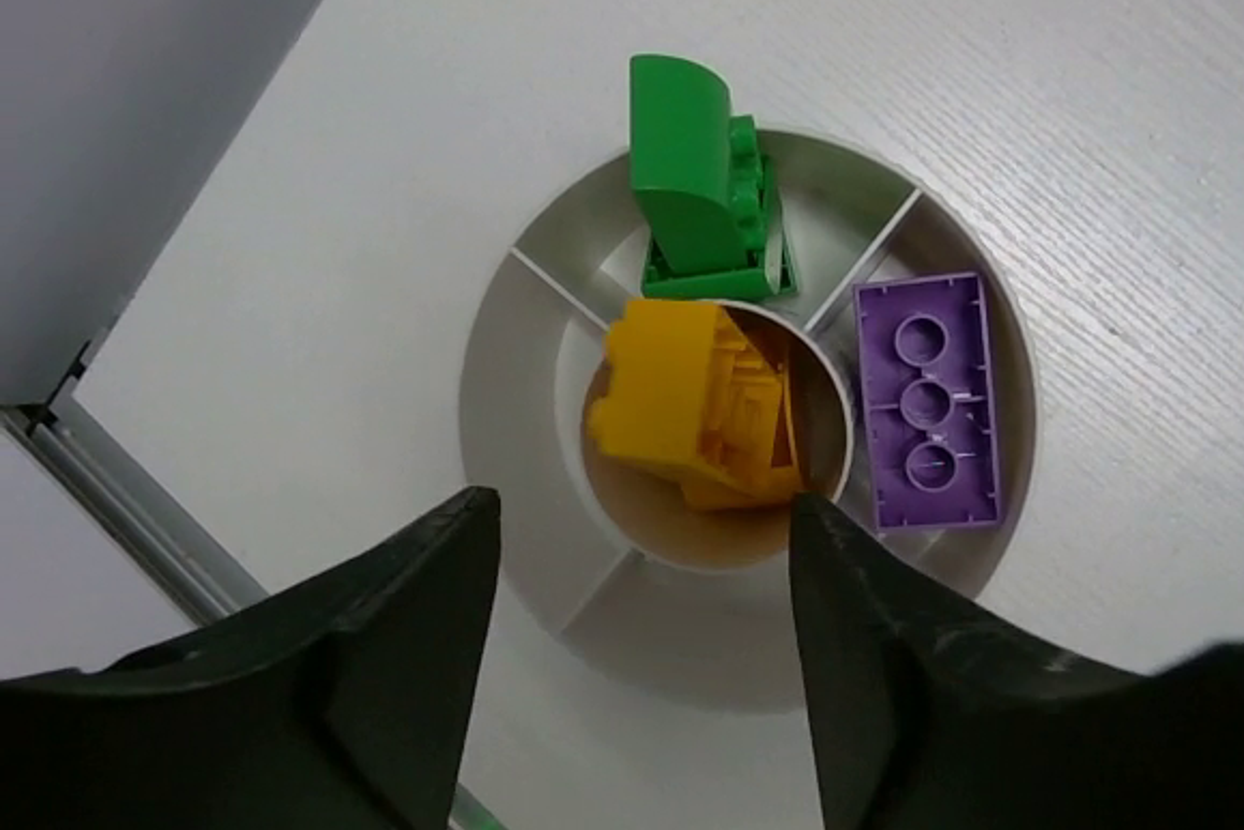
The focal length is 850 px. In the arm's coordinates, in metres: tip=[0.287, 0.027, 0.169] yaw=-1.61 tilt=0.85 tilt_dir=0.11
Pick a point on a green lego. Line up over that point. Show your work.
Green lego: at (703, 188)
Where the gripper would land: (674, 482)
Offset right in the picture ≈ 0.008 m
Offset up in the picture ≈ 0.060 m
Picture right, in the arm's axes = (cos(yaw), sin(yaw)) = (cos(-1.61), sin(-1.61)) = (-0.039, -0.999)
Picture up, in the arm's axes = (-sin(yaw), cos(yaw)) = (0.999, -0.039)
Move = offset right × picture right + offset up × picture up = 0.008 × (-0.039, -0.999) + 0.060 × (0.999, -0.039) = (0.060, -0.010) m
Goal = tip + move = (0.287, 0.027) + (0.060, -0.010) = (0.347, 0.017) m
Length of the move = √(0.060² + (-0.010)²) = 0.061 m
Already lined up (within 0.02 m)? 0.061 ≥ 0.02, so no
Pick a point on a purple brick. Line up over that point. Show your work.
Purple brick: at (924, 327)
Where the gripper would land: (674, 482)
Offset right in the picture ≈ 0.057 m
Offset up in the picture ≈ 0.034 m
Picture right, in the arm's axes = (cos(yaw), sin(yaw)) = (cos(-1.61), sin(-1.61)) = (-0.039, -0.999)
Picture up, in the arm's axes = (-sin(yaw), cos(yaw)) = (0.999, -0.039)
Move = offset right × picture right + offset up × picture up = 0.057 × (-0.039, -0.999) + 0.034 × (0.999, -0.039) = (0.032, -0.058) m
Goal = tip + move = (0.287, 0.027) + (0.032, -0.058) = (0.319, -0.031) m
Length of the move = √(0.032² + (-0.058)²) = 0.066 m
Already lined up (within 0.02 m)? 0.066 ≥ 0.02, so no
